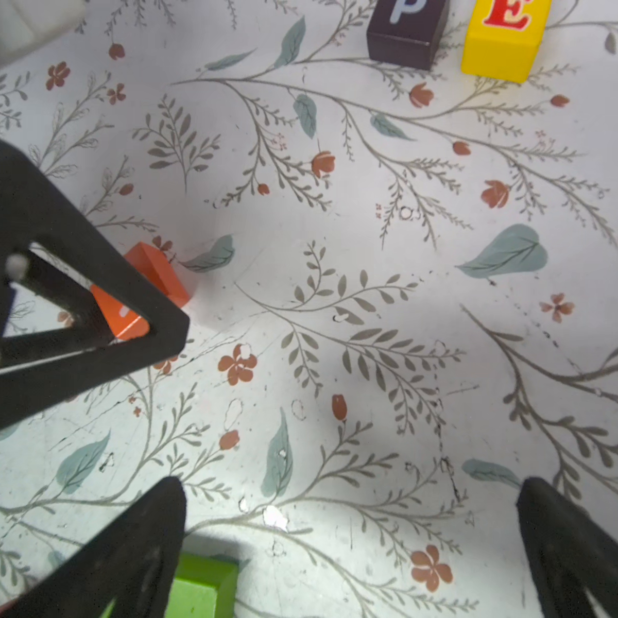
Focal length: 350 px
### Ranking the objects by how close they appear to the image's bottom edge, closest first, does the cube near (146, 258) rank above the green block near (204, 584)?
no

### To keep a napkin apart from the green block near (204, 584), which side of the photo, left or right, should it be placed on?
right

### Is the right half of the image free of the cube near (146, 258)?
yes

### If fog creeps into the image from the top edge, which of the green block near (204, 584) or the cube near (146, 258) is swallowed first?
the cube

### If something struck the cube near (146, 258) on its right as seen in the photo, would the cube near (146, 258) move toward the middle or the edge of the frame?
the edge

